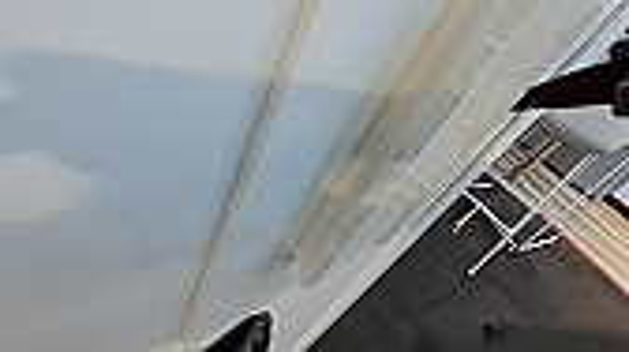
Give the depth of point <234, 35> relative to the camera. 0.090 m
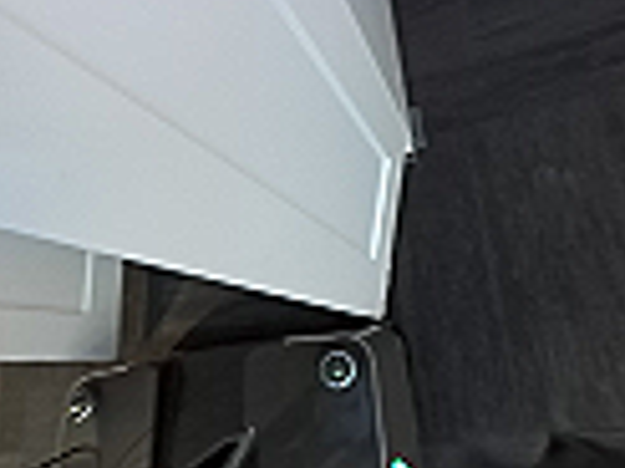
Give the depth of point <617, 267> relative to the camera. 0.793 m
